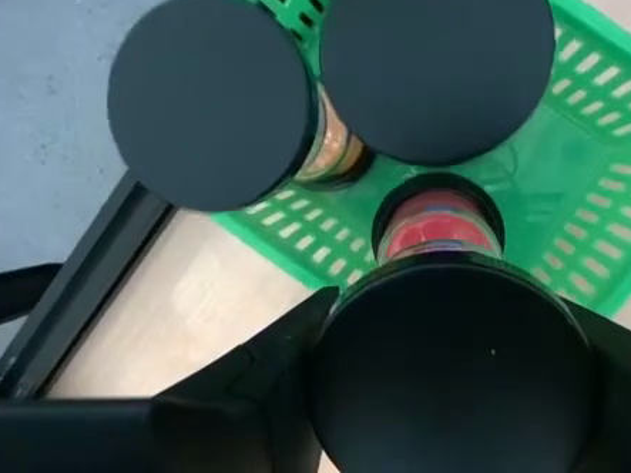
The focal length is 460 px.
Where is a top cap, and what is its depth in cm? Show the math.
Location: (212, 101)
Edge pixels: (161, 4), (257, 198)
Apparent span = sqrt((257 - 161)**2 + (198 - 4)**2) = 216 px
Physical span ~ 4.4 cm
Depth = focal length * physical span / apparent span = 460 * 4.4 / 216 = 9.4 cm
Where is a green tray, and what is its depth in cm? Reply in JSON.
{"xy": [630, 146], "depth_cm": 16.6}
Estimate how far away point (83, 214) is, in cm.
93.1
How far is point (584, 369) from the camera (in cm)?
6.7
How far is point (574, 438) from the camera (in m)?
0.067
